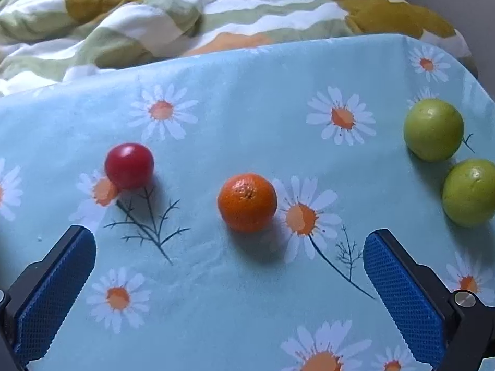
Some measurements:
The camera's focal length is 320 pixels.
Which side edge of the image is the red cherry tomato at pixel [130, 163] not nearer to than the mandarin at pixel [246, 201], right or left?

right

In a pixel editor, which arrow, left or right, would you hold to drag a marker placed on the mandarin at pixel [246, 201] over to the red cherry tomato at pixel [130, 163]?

left

